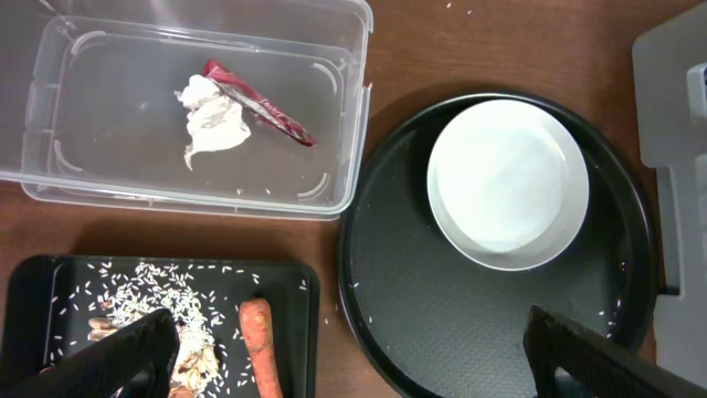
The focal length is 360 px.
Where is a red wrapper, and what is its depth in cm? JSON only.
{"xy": [260, 105], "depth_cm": 34.6}
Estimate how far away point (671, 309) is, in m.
0.398
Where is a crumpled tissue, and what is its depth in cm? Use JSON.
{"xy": [213, 119], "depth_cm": 34.5}
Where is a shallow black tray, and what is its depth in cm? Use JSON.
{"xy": [45, 275], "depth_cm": 33.5}
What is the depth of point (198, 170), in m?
0.370
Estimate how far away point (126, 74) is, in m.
0.371
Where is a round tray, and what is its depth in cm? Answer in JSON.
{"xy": [443, 321], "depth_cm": 38.7}
